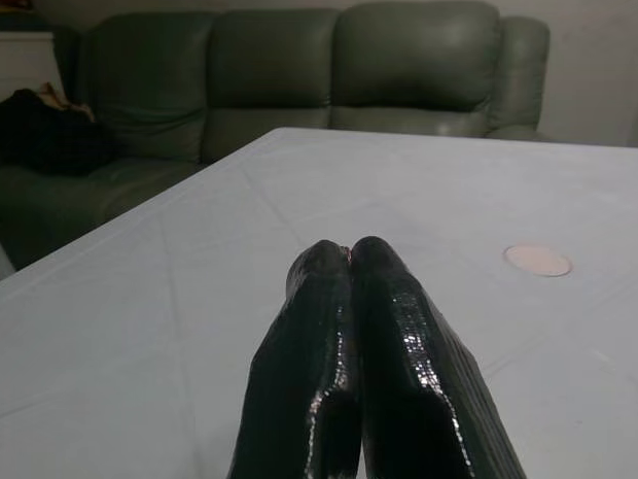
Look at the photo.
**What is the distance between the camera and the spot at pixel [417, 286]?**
roughly 7.4 centimetres

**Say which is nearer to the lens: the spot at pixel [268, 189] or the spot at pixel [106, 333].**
the spot at pixel [106, 333]

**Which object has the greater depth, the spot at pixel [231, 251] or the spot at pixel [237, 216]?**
the spot at pixel [237, 216]

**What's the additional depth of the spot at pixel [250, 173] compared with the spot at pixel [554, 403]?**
roughly 32.6 centimetres

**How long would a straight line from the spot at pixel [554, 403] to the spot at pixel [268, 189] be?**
roughly 35.1 centimetres

